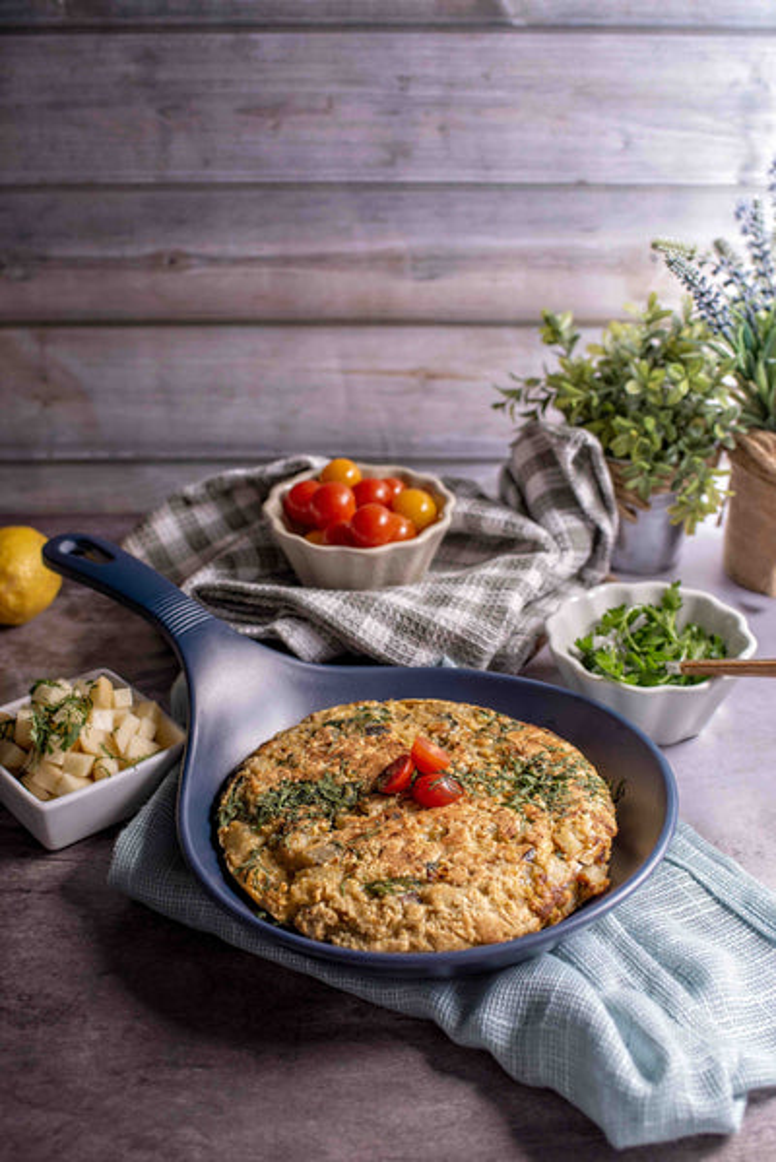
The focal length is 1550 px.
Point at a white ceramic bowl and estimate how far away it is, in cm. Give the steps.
Position in the image: (648, 701)
Edges: (548, 627), (732, 685)
Apparent span = sqrt((732 - 548)**2 + (685 - 627)**2) = 193 px
True span ~ 11.2 cm
Depth = focal length * true span / apparent span = 1550 * 11.2 / 193 = 89.9 cm
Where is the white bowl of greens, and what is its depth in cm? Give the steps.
Position in the image: (648, 652)
Edges: (548, 631), (749, 656)
Apparent span = sqrt((749 - 548)**2 + (656 - 631)**2) = 203 px
True span ~ 12.2 cm
Depth = focal length * true span / apparent span = 1550 * 12.2 / 203 = 93.2 cm
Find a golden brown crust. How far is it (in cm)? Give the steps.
Position in the image: (416, 846)
Edges: (222, 827), (614, 831)
Apparent span = sqrt((614 - 222)**2 + (831 - 827)**2) = 392 px
True span ~ 19.3 cm
Depth = focal length * true span / apparent span = 1550 * 19.3 / 392 = 76.3 cm
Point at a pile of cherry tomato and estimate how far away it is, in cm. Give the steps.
Position in the image: (357, 509)
Edges: (284, 503), (437, 513)
Apparent span = sqrt((437 - 284)**2 + (513 - 503)**2) = 153 px
True span ~ 10.2 cm
Depth = focal length * true span / apparent span = 1550 * 10.2 / 153 = 103.3 cm
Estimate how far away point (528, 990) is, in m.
0.72
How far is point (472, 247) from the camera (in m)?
1.22
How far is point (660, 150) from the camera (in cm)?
119.3
